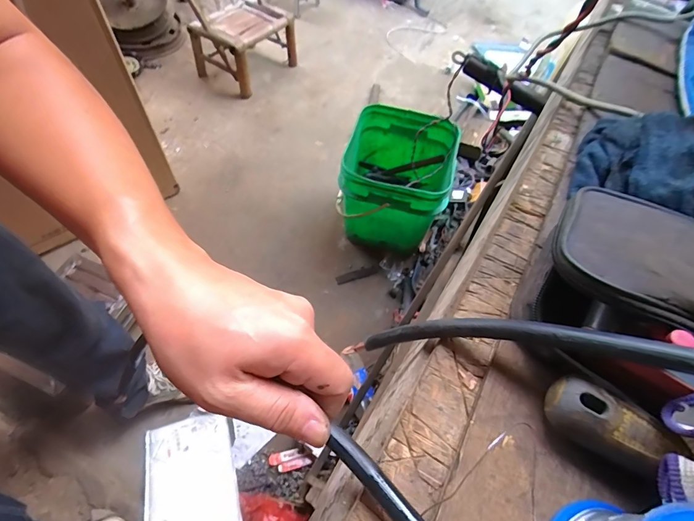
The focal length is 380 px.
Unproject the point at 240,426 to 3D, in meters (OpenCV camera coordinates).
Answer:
(-0.273, 0.425, 0.962)

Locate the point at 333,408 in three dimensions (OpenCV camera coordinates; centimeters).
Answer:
(-0.7, 8.3, 21.2)

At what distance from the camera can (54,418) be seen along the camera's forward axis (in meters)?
0.930

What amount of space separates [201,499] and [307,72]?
65.96 inches

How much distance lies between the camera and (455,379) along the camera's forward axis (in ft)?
0.774

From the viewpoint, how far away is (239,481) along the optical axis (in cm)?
90.2

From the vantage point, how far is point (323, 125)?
5.192 ft

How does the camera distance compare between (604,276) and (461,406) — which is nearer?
(604,276)

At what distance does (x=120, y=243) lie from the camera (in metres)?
0.203

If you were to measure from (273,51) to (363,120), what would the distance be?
0.932 metres

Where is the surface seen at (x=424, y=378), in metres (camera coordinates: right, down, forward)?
(0.048, 0.073, 0.234)

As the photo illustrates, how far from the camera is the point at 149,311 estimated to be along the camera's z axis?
19.2 centimetres

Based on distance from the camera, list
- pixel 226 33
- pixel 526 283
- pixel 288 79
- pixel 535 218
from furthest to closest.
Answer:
pixel 288 79 → pixel 226 33 → pixel 535 218 → pixel 526 283

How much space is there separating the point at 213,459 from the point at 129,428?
23.7 centimetres

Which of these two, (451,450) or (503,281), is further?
(503,281)

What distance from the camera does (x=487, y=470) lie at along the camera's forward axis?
20.1cm

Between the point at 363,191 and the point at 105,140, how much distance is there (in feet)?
2.592

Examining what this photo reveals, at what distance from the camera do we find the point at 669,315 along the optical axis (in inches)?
7.19

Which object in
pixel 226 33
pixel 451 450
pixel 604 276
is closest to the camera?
pixel 604 276

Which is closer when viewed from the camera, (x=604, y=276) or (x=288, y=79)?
(x=604, y=276)

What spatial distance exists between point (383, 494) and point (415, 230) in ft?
3.085

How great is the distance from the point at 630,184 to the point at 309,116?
1533 mm

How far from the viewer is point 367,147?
122.1 centimetres
